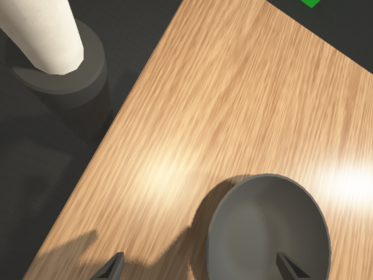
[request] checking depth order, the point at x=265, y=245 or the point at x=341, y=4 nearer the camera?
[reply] The point at x=265, y=245.
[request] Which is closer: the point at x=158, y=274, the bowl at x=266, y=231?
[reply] The point at x=158, y=274.
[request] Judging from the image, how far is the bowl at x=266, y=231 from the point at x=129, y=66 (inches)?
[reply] About 46.5 in.
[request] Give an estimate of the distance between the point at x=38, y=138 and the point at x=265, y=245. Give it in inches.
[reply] About 44.2 in.
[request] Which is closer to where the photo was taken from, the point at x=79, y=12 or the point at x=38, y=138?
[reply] The point at x=38, y=138.
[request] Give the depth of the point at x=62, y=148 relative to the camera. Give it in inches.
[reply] About 40.9 in.
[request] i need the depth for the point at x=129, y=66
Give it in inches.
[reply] About 48.0 in.
